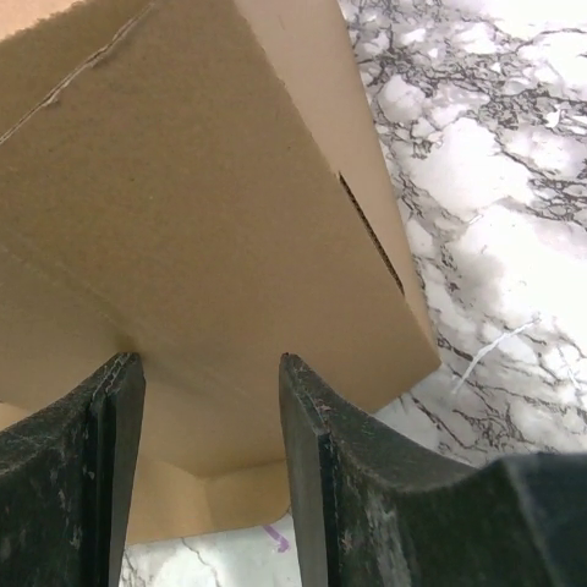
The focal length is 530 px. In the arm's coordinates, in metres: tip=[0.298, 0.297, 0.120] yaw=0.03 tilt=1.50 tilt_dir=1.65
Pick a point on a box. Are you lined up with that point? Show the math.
Box: at (169, 223)
Where the gripper would land if lowered vertically: (353, 460)
Error right in the image ~ 0.019 m, ignoring height (the point only appears left of the landing spot because of the viewpoint)
Error up in the image ~ 0.010 m
Image right, in the arm's axes = (cos(yaw), sin(yaw)) = (cos(0.03), sin(0.03)) = (1.000, 0.030)
Image up, in the arm's axes = (-sin(yaw), cos(yaw)) = (-0.030, 1.000)
Move = error right * image right + error up * image up = 0.019 * (1.000, 0.030) + 0.010 * (-0.030, 1.000) = (0.019, 0.011) m
Goal = tip + move = (0.298, 0.297) + (0.019, 0.011) = (0.317, 0.308) m
Length of the move = sqrt(0.019**2 + 0.011**2) = 0.022 m
Lined up (within 0.02 m)? 0.022 >= 0.02, so no
